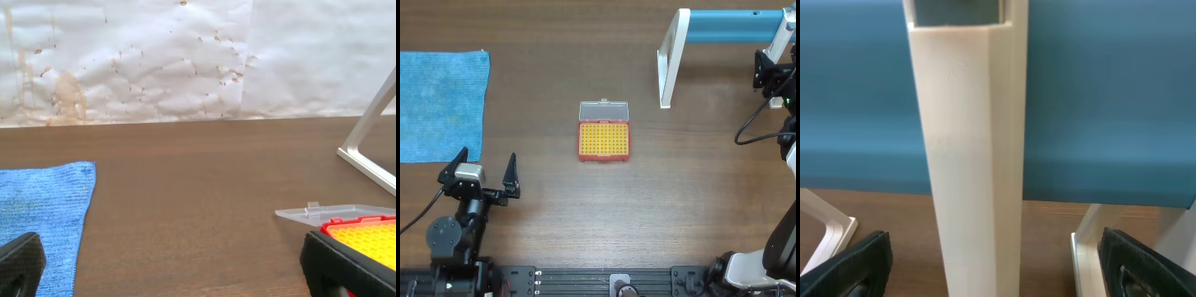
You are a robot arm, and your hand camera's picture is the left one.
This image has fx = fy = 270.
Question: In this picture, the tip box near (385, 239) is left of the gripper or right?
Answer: right

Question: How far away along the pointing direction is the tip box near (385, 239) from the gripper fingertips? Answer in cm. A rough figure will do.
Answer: 15

